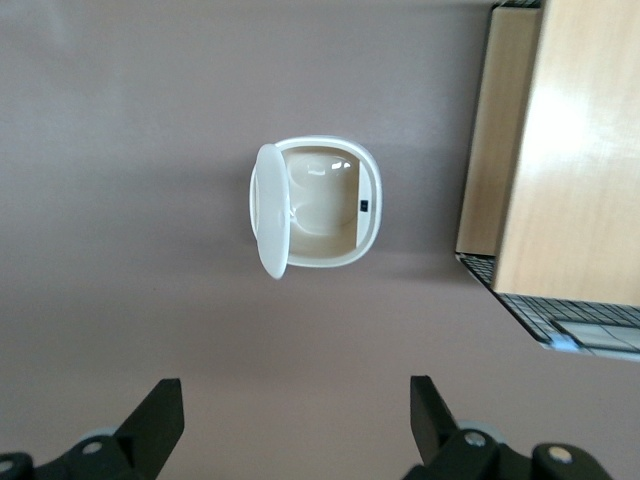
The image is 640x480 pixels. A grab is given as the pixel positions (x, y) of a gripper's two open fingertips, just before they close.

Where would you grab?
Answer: [[343, 174], [393, 221]]

